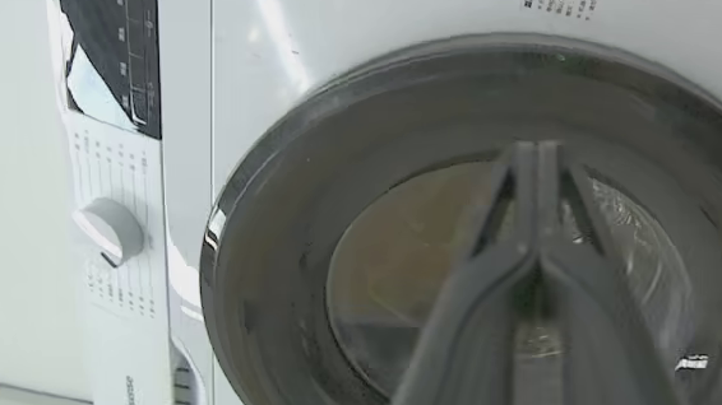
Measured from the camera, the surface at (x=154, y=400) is 700 mm away.
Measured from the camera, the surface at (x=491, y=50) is 378 mm away.
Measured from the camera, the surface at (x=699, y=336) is 480 mm away.
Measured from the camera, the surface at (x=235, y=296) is 535 mm away.
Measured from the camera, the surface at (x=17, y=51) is 1289 mm away.
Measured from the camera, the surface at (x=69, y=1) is 489 mm away.
